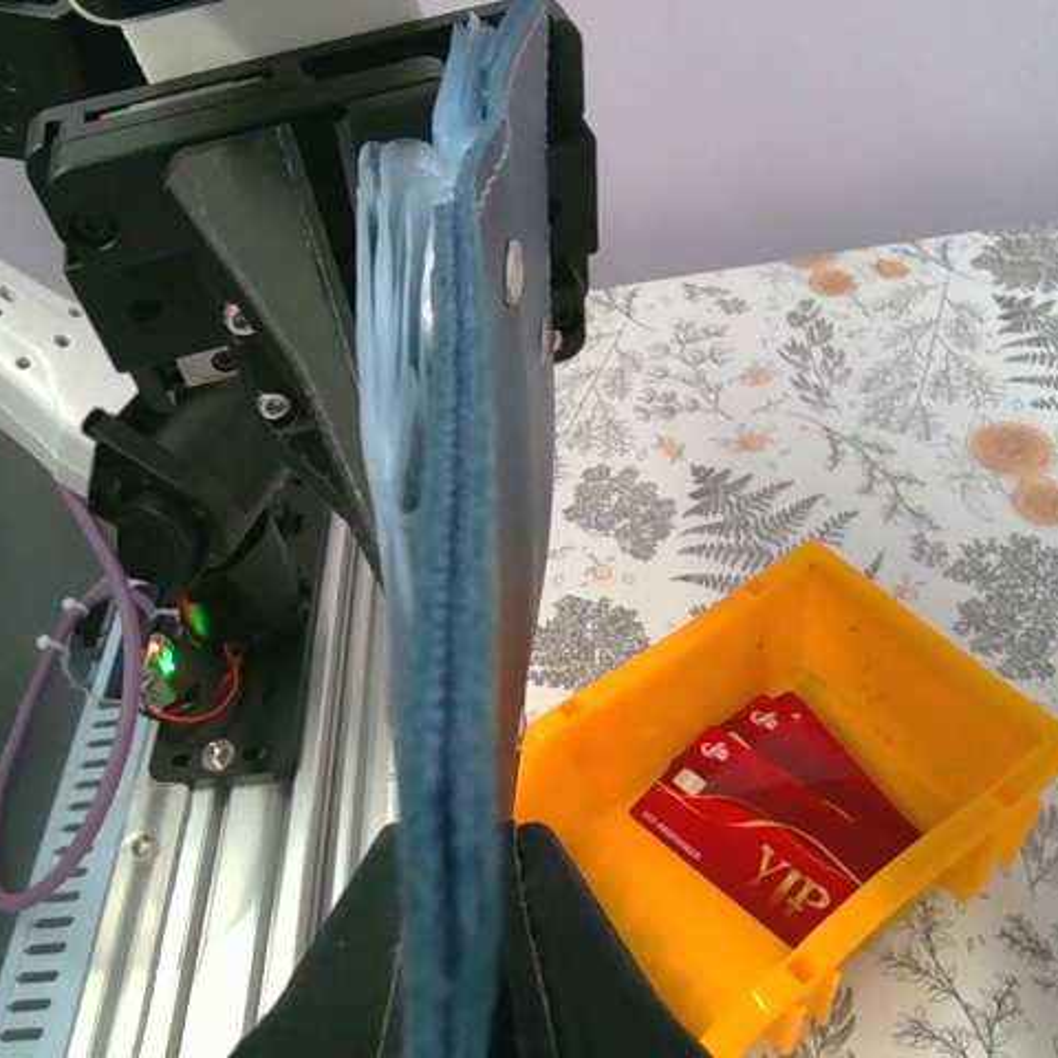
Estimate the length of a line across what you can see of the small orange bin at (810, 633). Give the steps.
Physical size ~ 11.9 cm
Edges: (674, 635), (905, 908)
Apparent size = sqrt((905 - 674)**2 + (908 - 635)**2) = 358 px
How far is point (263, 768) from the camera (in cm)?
43.0
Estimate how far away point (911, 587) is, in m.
0.445
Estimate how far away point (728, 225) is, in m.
0.666
